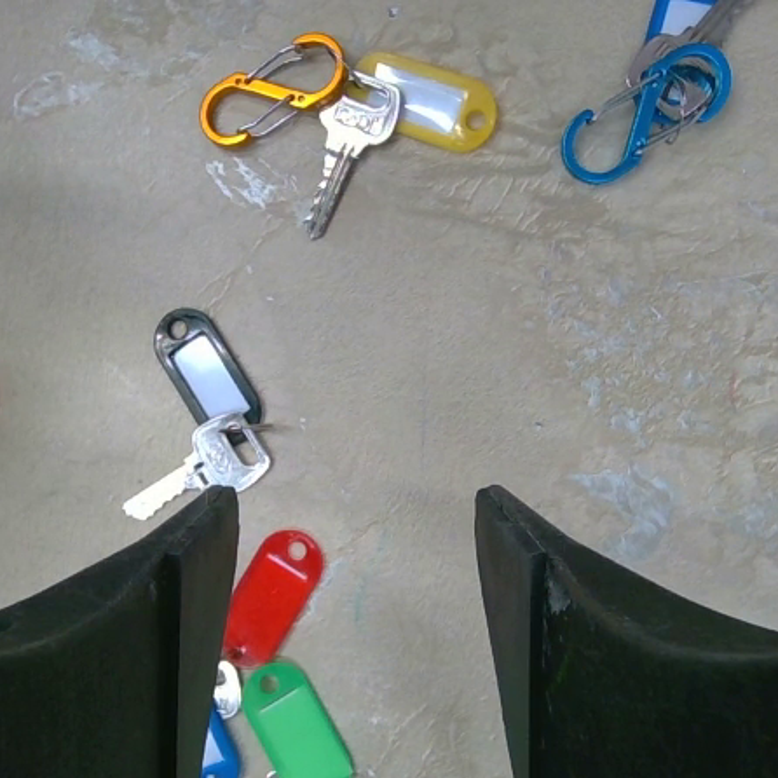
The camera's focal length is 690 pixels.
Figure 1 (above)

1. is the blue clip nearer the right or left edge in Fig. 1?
right
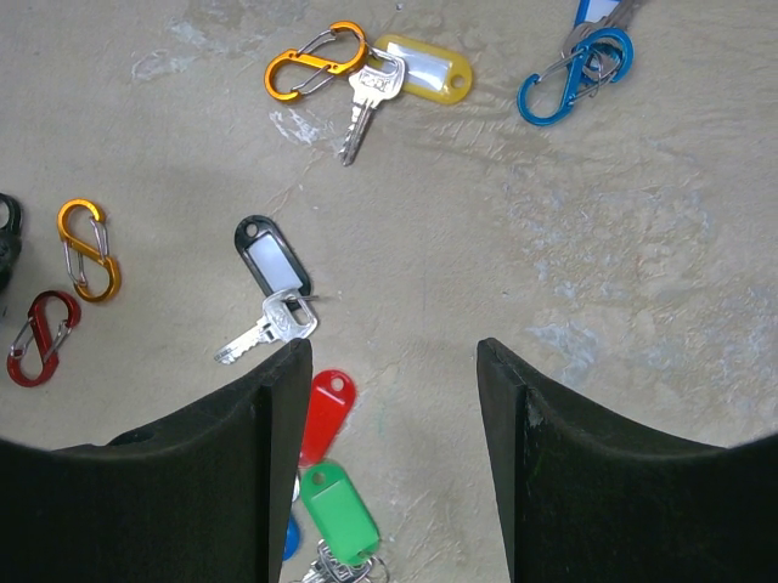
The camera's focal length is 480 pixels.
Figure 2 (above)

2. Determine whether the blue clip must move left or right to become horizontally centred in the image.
left
